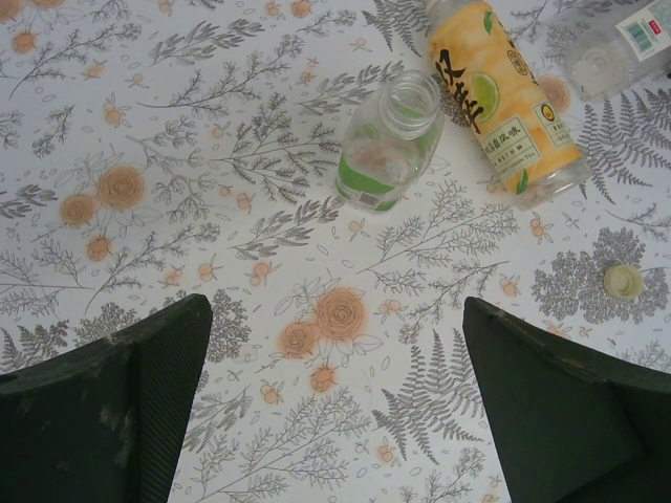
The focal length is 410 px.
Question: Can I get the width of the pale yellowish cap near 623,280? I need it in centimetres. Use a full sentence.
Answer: The width across the pale yellowish cap near 623,280 works out to 3.6 cm.

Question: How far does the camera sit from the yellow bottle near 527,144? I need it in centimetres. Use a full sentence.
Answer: The depth of the yellow bottle near 527,144 is 32.5 cm.

